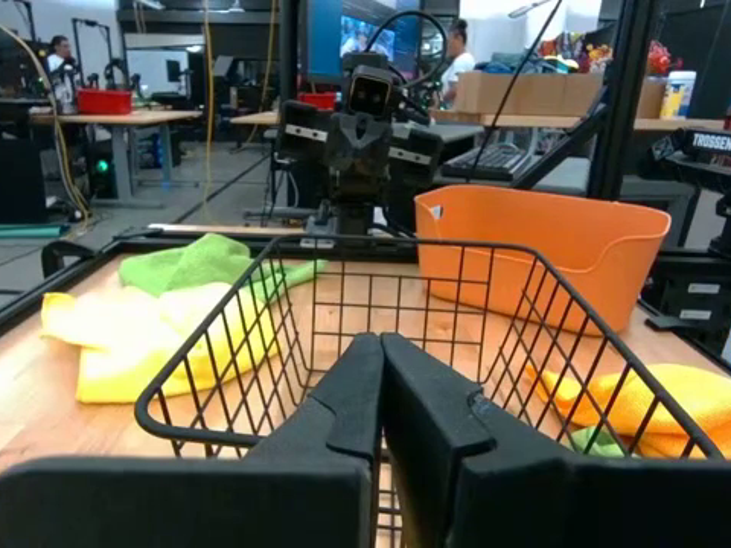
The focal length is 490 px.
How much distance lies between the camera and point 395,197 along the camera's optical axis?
851mm

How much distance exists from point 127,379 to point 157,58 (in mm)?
5953

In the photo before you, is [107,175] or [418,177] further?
[107,175]

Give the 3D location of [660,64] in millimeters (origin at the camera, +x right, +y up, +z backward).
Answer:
(1567, 1118, -2726)

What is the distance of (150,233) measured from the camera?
2.713ft

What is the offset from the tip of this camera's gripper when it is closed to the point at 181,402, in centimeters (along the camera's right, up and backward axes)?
(-16.0, -9.0, -30.1)

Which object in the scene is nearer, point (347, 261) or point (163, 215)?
point (347, 261)

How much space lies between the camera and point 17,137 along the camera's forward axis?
4327mm

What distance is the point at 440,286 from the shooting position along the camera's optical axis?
64.9 cm

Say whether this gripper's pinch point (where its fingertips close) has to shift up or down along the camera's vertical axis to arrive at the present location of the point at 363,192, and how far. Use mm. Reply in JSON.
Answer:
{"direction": "up", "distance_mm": 141}

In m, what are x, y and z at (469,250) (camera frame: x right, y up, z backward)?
(0.124, 0.028, -0.605)

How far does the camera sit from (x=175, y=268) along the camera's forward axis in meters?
0.64

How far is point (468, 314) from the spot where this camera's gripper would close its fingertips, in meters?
0.52

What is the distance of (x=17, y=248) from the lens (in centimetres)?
384.4

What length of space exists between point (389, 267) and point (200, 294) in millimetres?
331

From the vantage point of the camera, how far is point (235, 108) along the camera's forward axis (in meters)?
5.61

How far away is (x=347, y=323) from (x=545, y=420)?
0.791 feet

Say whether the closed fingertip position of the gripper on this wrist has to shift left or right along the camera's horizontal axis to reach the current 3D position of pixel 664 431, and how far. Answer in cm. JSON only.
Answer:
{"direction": "right", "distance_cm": 20.3}

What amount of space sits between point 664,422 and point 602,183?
0.49 metres

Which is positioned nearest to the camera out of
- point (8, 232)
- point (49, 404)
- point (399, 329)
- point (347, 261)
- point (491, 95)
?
point (49, 404)

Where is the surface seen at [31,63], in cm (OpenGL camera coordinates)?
(-312.5, 197.4, -439.9)

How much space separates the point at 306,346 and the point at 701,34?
3181mm

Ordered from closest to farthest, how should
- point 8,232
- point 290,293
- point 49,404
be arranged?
point 49,404 → point 290,293 → point 8,232

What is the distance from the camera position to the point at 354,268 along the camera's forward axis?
0.76 meters

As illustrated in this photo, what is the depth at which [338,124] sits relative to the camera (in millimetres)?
564

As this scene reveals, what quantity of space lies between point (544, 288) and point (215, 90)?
18.743ft
